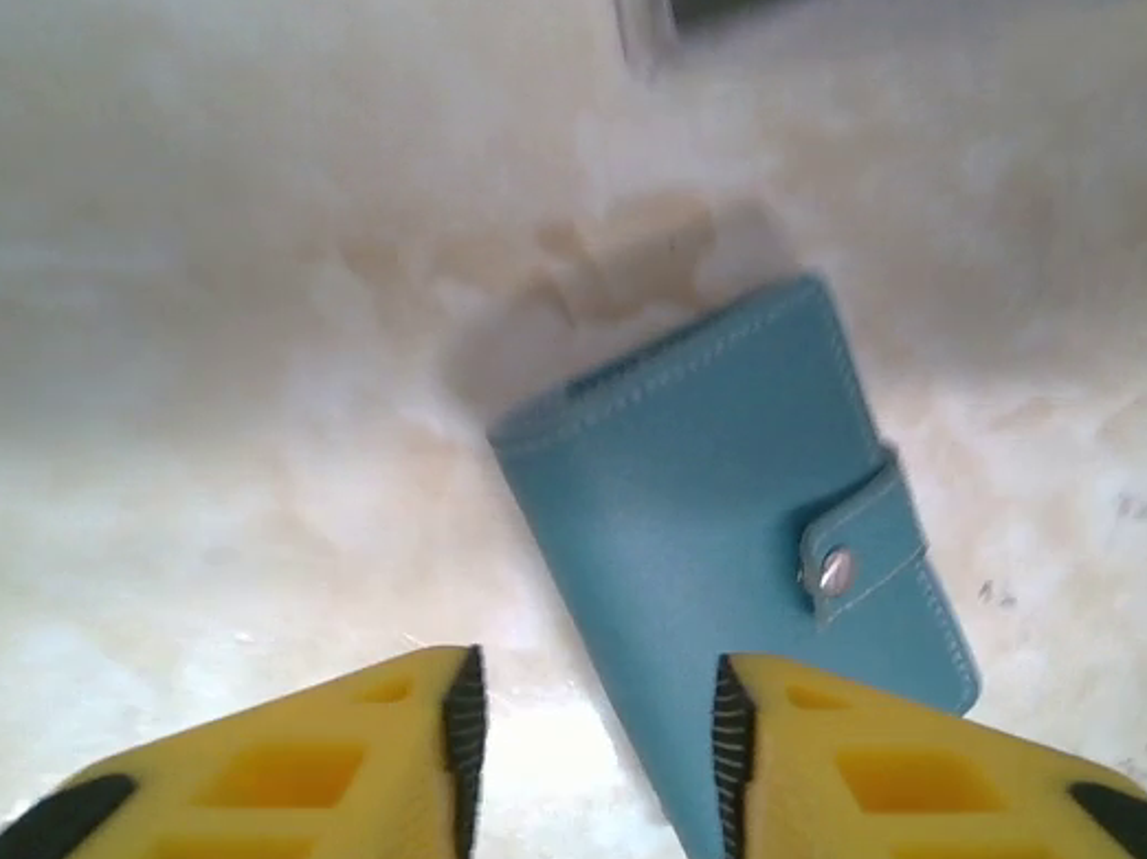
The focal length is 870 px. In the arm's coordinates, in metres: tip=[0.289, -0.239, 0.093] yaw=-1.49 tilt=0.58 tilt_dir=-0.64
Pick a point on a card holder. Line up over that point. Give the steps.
Card holder: at (713, 495)
Where the gripper would land: (438, 541)
Offset right in the image ≈ 0.043 m
Offset up in the image ≈ 0.012 m
Image right, in the arm's axes = (cos(yaw), sin(yaw)) = (cos(-1.49), sin(-1.49)) = (0.081, -0.997)
Image up, in the arm's axes = (-sin(yaw), cos(yaw)) = (0.997, 0.081)
Move = offset right × image right + offset up × image up = 0.043 × (0.081, -0.997) + 0.012 × (0.997, 0.081) = (0.015, -0.042) m
New position = tip + move = (0.289, -0.239) + (0.015, -0.042) = (0.304, -0.281) m
Distance to move = √(0.015² + (-0.042)²) = 0.045 m
Lined up before the move (within 0.02 m)? 0.045 ≥ 0.02, so no
